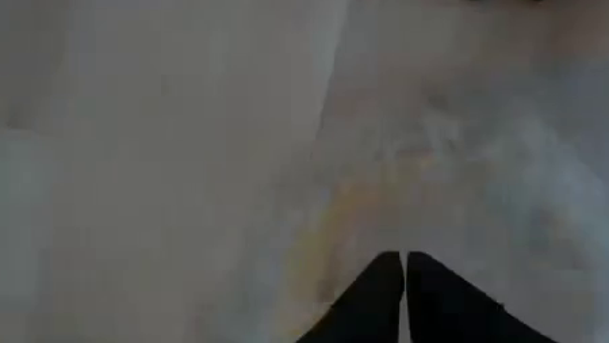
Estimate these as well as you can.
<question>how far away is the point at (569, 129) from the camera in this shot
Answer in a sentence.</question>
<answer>From where the picture was taken, the point at (569, 129) is about 7.5 inches away.</answer>
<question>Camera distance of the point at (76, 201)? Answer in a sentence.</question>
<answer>Seen from the camera, the point at (76, 201) lies at a depth of 8.9 inches.</answer>
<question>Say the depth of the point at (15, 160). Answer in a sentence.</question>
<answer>The z-distance from the camera to the point at (15, 160) is 9.0 inches.</answer>
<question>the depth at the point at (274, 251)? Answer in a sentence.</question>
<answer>The distance from the camera to the point at (274, 251) is 8.5 inches.</answer>
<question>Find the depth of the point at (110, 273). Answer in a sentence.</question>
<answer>The depth of the point at (110, 273) is 8.9 inches.</answer>
